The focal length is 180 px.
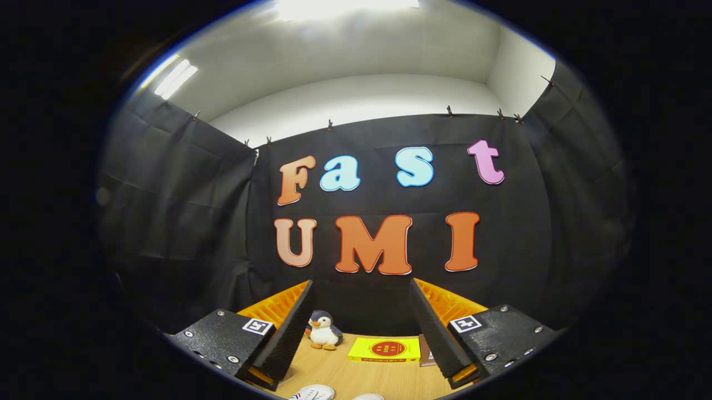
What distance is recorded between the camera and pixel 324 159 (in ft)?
3.458

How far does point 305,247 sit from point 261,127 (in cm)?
161.1

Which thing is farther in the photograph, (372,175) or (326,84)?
(326,84)

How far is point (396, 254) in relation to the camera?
771mm

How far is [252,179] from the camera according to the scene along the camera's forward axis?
124.0 centimetres

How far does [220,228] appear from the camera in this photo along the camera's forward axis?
0.942 meters

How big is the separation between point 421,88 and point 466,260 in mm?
1654

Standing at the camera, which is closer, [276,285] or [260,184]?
[276,285]

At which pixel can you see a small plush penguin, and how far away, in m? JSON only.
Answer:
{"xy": [325, 330], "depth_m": 0.548}

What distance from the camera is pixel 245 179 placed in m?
1.198

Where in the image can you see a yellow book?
(385, 350)

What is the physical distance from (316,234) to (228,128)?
234.7cm

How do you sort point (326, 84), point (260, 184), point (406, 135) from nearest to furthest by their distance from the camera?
point (406, 135) < point (260, 184) < point (326, 84)

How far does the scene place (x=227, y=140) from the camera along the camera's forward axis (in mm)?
1072

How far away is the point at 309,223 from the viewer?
96.4cm

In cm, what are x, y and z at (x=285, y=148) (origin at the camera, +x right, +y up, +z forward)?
(-57.4, 50.5, 122.2)

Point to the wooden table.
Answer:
[334,369]

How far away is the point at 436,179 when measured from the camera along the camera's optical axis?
2.631 ft

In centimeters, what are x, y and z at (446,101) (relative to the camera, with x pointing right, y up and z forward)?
(72.7, 103.0, 118.1)

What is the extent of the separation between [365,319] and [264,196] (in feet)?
3.548
